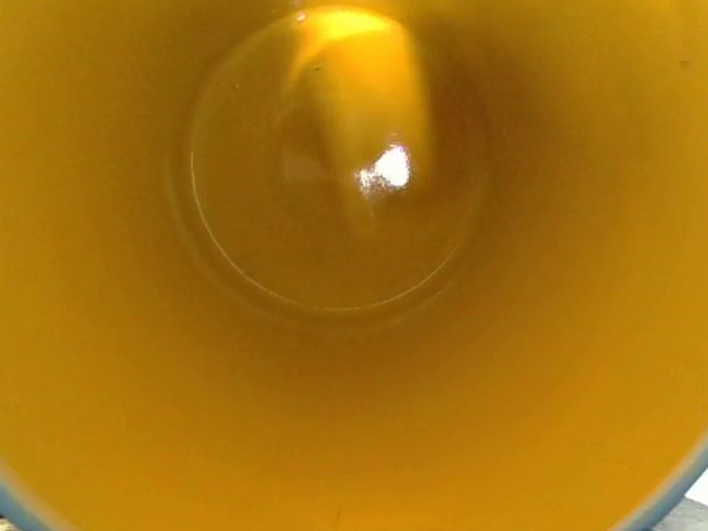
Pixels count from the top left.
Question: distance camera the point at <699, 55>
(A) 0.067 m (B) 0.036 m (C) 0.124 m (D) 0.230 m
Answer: A

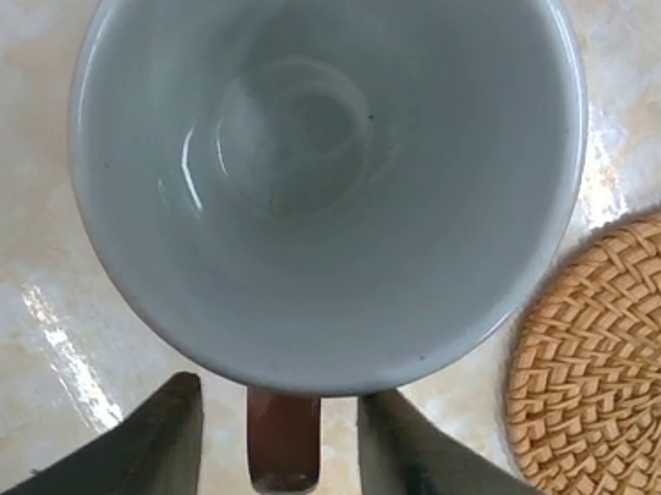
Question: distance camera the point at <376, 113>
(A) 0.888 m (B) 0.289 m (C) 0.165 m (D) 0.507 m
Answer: C

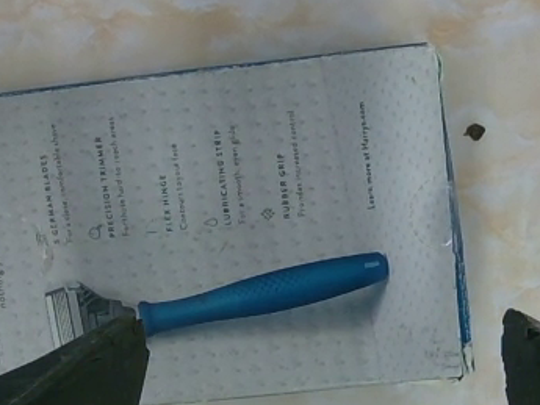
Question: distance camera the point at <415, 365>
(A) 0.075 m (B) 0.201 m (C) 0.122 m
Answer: B

